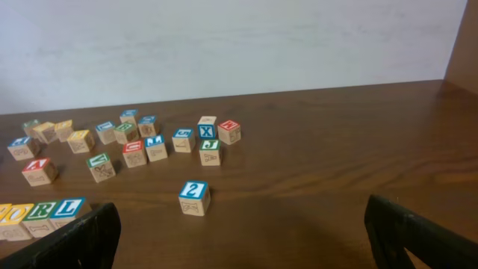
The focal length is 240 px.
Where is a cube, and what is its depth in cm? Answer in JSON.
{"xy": [100, 165], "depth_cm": 35.9}
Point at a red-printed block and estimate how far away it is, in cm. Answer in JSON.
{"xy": [131, 146], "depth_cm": 39.2}
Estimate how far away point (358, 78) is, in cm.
61.5
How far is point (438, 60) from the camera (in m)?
0.599
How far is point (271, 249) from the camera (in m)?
0.257
